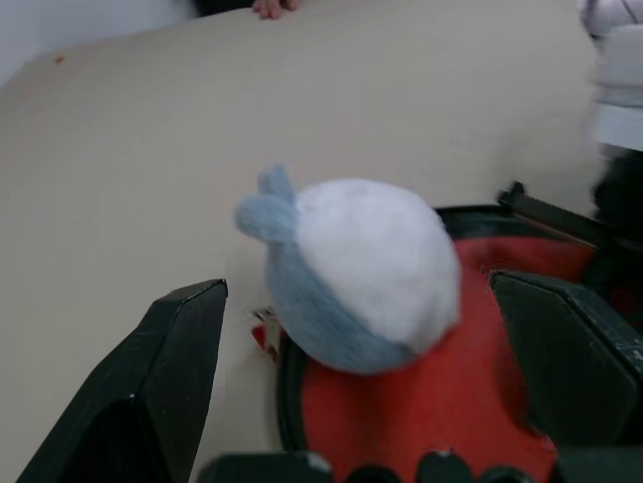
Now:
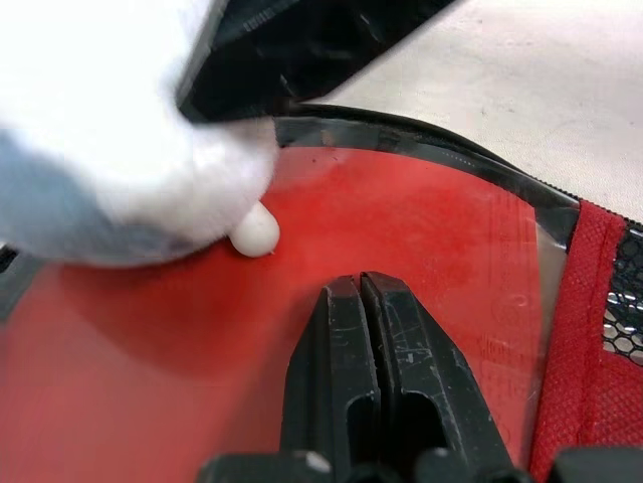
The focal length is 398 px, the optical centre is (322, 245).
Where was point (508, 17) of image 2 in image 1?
[511, 97]
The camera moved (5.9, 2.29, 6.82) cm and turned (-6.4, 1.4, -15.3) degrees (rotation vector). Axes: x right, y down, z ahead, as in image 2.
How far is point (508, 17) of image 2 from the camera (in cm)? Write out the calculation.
Match in image 1: (511, 97)
Lens distortion: small
With the camera's turn undone = (511, 97) rotated by (6.4, -1.4, 15.3) degrees = (546, 104)
Shift in y = 104 - 17 = 87 px
Pixels from centre = 104 - 245 = -141 px
Depth = (focal length * move down - pixels from centre * move ahead) / shift = (398 * 2.29 - (-141) * 6.82) / 87 = (911.42 - (-961.62)) / 87 = 1873.04 / 87 = 21.5 cm
